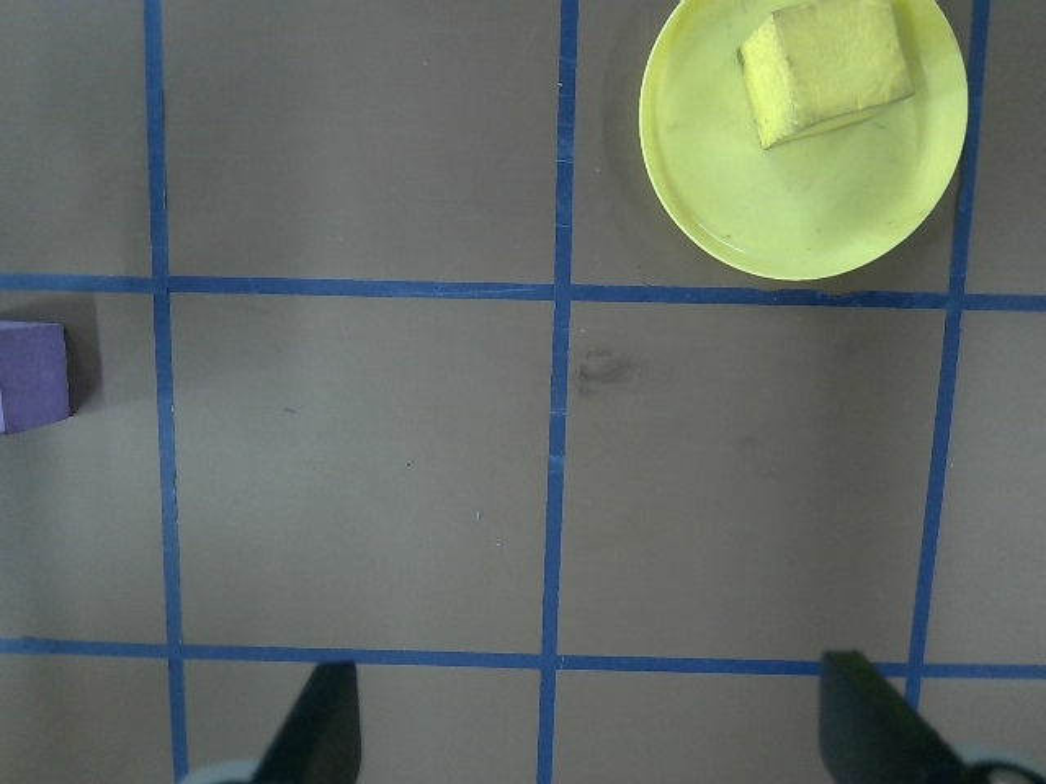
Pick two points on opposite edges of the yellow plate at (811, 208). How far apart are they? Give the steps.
Physical size ≈ 18.1 cm
Edges: (641, 140), (961, 140)
Apparent size = 961 − 641 = 320 px
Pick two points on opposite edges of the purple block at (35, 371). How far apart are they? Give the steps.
Physical size ≈ 6.0 cm
Edges: (35, 324), (35, 427)
Apparent size = 427 − 324 = 103 px
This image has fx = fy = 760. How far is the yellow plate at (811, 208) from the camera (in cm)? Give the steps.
Distance from the camera = focal length × physical size / apparent size = 760 × 18.1 / 320 = 43.0 cm
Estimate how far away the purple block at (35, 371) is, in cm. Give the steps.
Distance from the camera = focal length × physical size / apparent size = 760 × 6.0 / 103 = 44.3 cm
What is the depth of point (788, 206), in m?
0.444
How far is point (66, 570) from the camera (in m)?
0.485
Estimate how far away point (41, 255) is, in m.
0.455
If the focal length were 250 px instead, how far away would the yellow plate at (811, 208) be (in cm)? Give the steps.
Distance from the camera = focal length × physical size / apparent size = 250 × 18.1 / 320 = 14.1 cm
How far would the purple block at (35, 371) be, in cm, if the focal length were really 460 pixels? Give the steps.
Distance from the camera = focal length × physical size / apparent size = 460 × 6.0 / 103 = 26.8 cm
